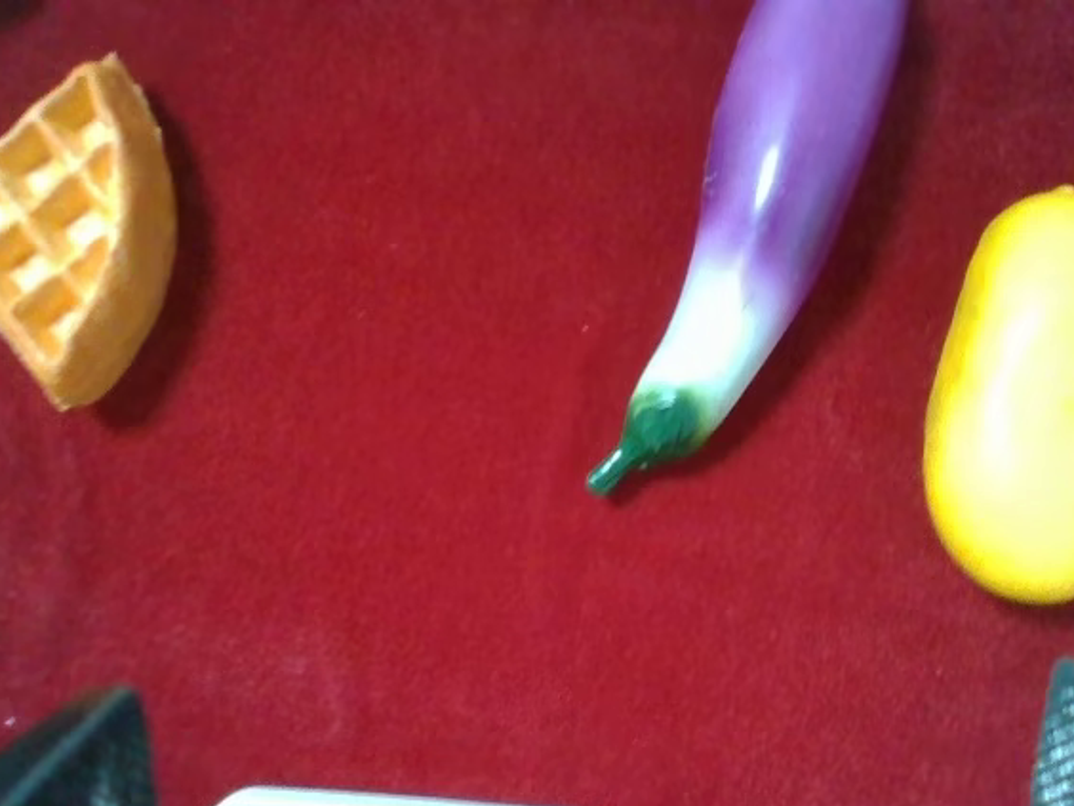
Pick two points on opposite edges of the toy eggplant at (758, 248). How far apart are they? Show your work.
Real size ≈ 4.0 cm
Edges: (698, 228), (820, 270)
Apparent size = sqrt((820 - 698)^2 + (270 - 228)^2) = 129 px
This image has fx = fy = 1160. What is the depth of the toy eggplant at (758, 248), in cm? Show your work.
Depth = focal length * real size / apparent size = 1160 * 4.0 / 129 = 36.0 cm
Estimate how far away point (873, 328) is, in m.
0.39
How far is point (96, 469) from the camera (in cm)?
38.7
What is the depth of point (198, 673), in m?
0.38
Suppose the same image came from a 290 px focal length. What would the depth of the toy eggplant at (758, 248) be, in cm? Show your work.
Depth = focal length * real size / apparent size = 290 * 4.0 / 129 = 9.0 cm
